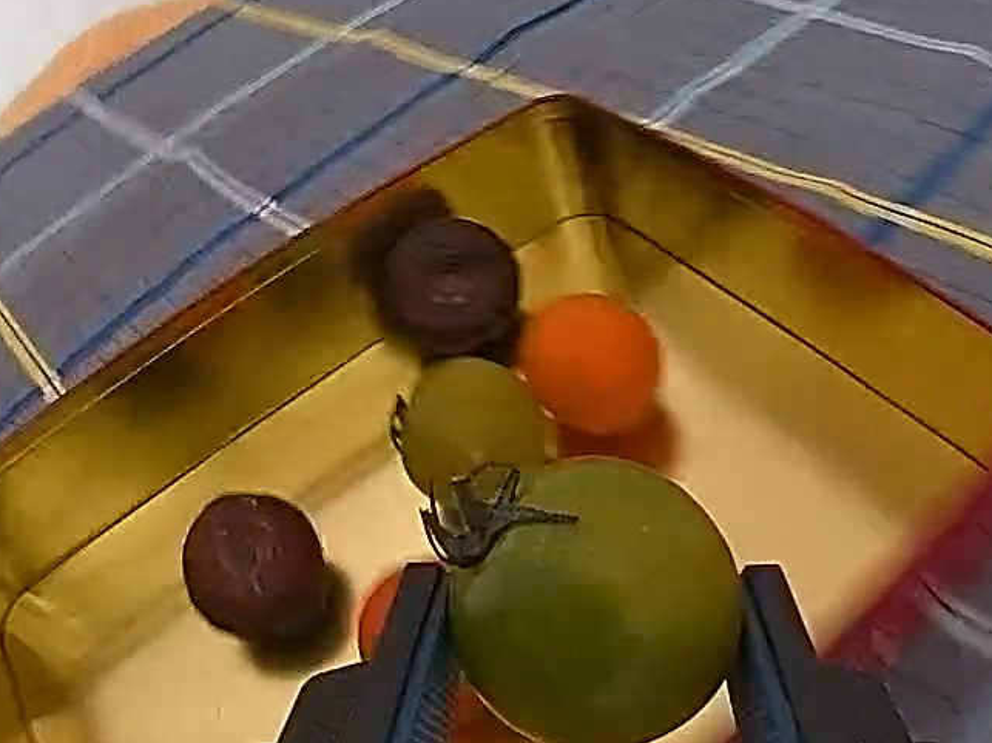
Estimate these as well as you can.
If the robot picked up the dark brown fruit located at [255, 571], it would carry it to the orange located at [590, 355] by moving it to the right in the frame.
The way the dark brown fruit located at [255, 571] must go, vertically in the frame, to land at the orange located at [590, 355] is up.
